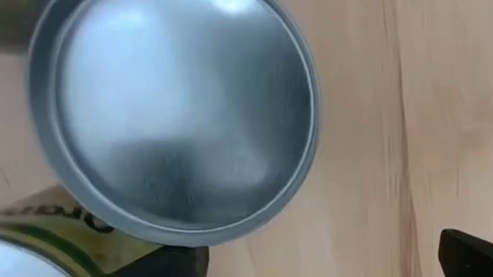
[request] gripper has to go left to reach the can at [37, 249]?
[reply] Yep.
